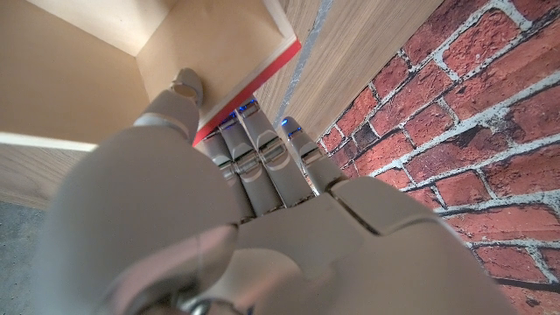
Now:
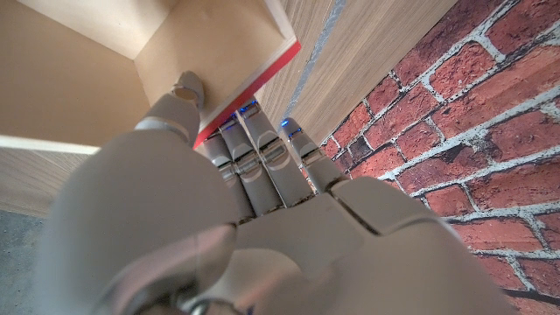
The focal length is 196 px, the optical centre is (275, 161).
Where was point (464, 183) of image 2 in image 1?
[479, 168]
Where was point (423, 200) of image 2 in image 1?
[433, 189]
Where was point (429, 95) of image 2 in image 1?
[442, 74]
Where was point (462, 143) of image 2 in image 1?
[478, 124]
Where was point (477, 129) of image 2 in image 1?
[496, 107]
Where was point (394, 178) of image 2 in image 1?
[401, 166]
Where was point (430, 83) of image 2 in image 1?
[444, 60]
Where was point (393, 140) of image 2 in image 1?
[401, 125]
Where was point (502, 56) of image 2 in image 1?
[528, 23]
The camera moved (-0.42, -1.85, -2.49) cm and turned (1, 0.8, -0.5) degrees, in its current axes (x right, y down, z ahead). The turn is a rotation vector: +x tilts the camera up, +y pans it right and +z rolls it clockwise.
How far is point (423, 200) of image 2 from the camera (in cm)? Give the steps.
Match in image 1: (433, 189)
Lens distortion: small
With the camera's turn undone = (433, 189) rotated by (-1, -0.8, 0.5) degrees = (429, 194)
Disparity in x = 429 - 423 = 6 px, too small to triangulate
Depth by eye ≈ 49.2 cm
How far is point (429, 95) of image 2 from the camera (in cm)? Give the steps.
Match in image 1: (442, 74)
Lens distortion: small, but non-square pixels can throw off triangulation
Depth by eye ≈ 40.3 cm
